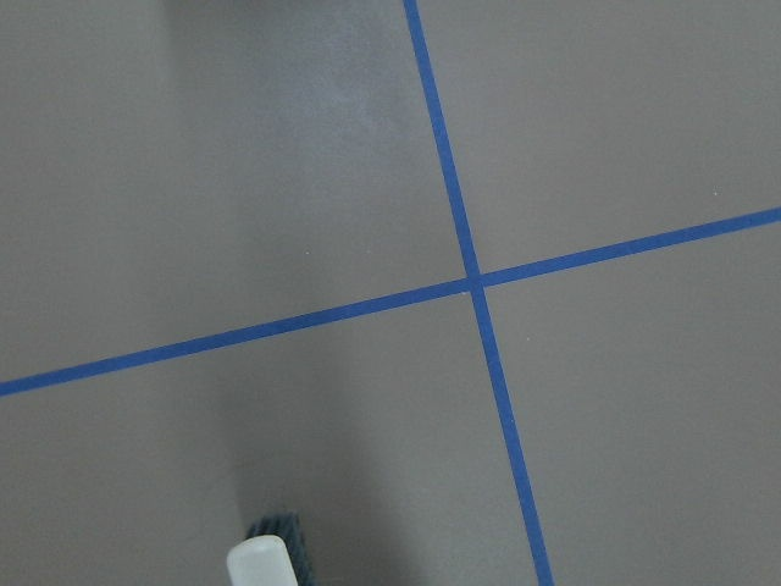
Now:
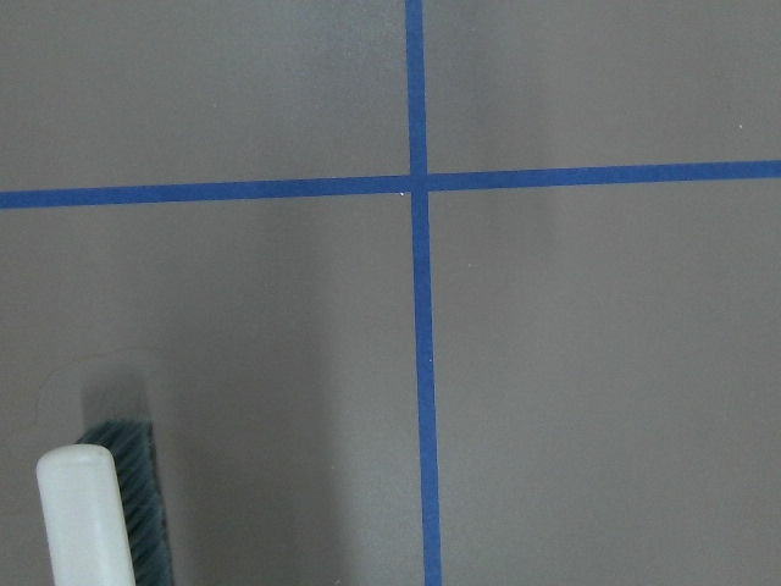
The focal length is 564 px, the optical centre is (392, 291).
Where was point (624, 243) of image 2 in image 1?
[646, 300]
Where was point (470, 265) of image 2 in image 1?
[528, 339]
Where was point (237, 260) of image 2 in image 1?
[344, 368]
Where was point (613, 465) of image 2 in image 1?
[680, 482]
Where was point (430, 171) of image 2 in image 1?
[481, 272]
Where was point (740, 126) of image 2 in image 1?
[715, 193]
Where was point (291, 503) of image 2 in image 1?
[421, 561]
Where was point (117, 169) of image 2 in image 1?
[240, 314]
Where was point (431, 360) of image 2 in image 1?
[512, 421]
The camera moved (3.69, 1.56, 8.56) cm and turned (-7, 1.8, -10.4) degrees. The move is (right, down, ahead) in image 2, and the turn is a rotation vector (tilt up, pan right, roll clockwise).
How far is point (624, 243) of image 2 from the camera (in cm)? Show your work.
In image 1: (646, 300)
Lens distortion: small
Corrected for the turn = (646, 300) rotated by (7, -1.8, 10.4) degrees = (626, 275)
Parallax in y = 275 − 243 = 32 px
Pixels from centre = 275 − 291 = -16 px
Depth = (focal length × move down − pixels from centre × move ahead) ÷ parallax = (564 × 1.56 − (-16) × 8.56) ÷ 32 = (879.84 − (-136.96)) ÷ 32 = 1016.8 ÷ 32 = 31.8 cm
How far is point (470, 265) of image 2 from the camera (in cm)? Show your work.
In image 1: (528, 339)
Lens distortion: small
Corrected for the turn = (528, 339) rotated by (7, -1.8, 10.4) degrees = (504, 292)
Parallax in x = 504 − 470 = 34 px
Pixels from centre = 504 − 392 = 112 px
Depth = (focal length × move right − pixels from centre × move ahead) ÷ parallax = (564 × 3.69 − 112 × 8.56) ÷ 34 = (2081.16 − 958.72) ÷ 34 = 1122.44 ÷ 34 = 33.0 cm
